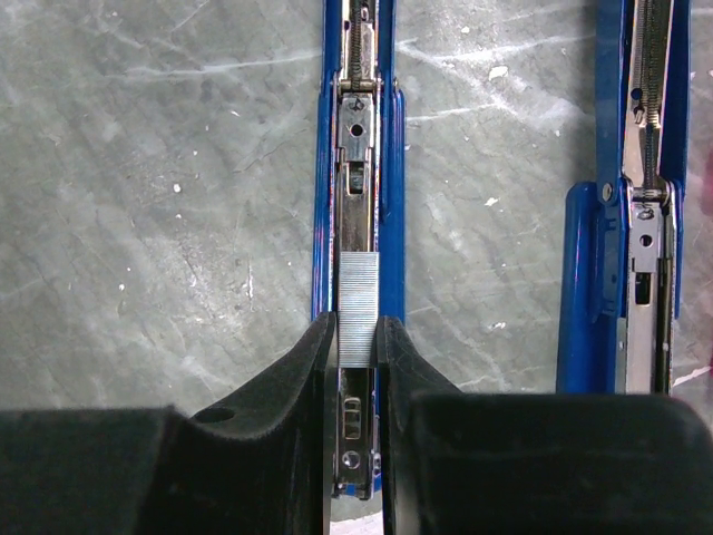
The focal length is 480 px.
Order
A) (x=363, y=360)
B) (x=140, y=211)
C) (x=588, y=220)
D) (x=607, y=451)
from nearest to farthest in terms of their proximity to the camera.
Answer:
(x=607, y=451) → (x=363, y=360) → (x=588, y=220) → (x=140, y=211)

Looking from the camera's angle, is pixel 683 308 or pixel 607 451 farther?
pixel 683 308

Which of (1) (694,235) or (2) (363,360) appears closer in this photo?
(2) (363,360)

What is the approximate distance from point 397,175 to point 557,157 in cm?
6.1

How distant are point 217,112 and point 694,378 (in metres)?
0.209

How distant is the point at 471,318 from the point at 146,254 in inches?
5.06

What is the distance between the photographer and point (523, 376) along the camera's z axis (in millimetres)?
182

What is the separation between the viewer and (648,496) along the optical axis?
2.9cm

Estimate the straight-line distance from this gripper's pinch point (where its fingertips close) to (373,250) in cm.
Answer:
2.4

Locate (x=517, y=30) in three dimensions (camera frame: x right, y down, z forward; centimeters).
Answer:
(6.1, -8.9, 17.8)

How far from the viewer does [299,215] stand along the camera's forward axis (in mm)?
187

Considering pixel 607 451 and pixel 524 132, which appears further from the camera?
pixel 524 132

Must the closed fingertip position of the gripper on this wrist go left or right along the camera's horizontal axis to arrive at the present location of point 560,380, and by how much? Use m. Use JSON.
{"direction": "right", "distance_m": 0.075}

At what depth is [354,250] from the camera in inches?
5.96

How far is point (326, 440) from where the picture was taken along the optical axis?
0.102 m

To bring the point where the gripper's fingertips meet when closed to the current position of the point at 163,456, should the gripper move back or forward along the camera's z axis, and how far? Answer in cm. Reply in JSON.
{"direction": "back", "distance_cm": 11.3}

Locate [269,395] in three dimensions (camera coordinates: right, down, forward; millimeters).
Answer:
(-15, 22, 86)

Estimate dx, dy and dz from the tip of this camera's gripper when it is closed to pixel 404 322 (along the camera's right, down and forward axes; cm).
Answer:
(1.6, 0.3, 3.2)

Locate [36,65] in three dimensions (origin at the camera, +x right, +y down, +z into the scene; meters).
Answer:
(-0.125, -0.079, 0.193)

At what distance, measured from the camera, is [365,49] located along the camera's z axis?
16.1cm

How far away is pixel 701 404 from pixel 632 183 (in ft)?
0.307

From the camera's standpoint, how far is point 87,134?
19.2 cm

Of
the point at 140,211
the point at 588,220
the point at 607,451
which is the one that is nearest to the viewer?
the point at 607,451

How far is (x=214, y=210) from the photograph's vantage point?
189 mm

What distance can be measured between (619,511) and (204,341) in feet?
0.590

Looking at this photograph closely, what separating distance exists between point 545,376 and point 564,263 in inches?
1.71

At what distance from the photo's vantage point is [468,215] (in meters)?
0.181
